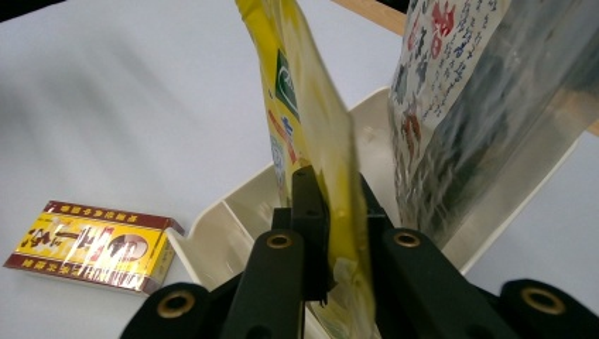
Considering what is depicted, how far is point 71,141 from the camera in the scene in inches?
13.23

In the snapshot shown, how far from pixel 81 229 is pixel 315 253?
25.0 centimetres

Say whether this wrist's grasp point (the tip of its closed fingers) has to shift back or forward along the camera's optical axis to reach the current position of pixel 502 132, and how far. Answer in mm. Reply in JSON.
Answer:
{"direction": "back", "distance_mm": 19}

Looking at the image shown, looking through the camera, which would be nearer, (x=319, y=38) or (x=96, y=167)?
(x=96, y=167)

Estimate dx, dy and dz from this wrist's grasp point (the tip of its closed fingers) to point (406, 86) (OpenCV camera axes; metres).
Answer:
(0.056, -0.059, 0.071)

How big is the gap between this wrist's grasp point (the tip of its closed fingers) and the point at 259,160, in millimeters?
199

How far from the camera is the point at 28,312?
0.782 feet

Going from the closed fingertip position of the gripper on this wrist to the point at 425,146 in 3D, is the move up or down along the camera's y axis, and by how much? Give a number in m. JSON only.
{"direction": "up", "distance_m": 0.020}

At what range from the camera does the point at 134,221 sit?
0.251 metres

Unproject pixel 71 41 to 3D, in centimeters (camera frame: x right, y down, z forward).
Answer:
(-33.3, -18.9, 44.6)

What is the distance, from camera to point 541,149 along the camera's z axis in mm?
85

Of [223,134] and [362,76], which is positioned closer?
[223,134]

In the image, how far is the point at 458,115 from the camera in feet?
0.384

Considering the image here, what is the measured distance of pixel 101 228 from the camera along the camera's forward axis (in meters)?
0.249

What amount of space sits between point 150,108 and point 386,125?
26.8 cm

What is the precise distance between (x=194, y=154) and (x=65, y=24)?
1.200 feet

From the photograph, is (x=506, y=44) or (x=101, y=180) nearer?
(x=506, y=44)

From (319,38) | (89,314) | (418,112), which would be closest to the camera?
(418,112)

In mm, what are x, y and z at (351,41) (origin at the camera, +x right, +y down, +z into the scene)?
(69, -170, 402)

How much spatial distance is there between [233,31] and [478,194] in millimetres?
414

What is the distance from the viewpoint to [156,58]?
0.411m

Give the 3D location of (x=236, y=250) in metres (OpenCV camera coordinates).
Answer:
(-0.048, 0.063, 0.241)

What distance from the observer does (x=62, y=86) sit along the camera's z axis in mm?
391

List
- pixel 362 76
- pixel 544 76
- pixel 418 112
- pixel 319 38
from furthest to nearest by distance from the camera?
1. pixel 319 38
2. pixel 362 76
3. pixel 418 112
4. pixel 544 76

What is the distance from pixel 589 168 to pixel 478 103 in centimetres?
27.2

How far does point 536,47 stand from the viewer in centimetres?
7.9

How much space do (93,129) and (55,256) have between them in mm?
162
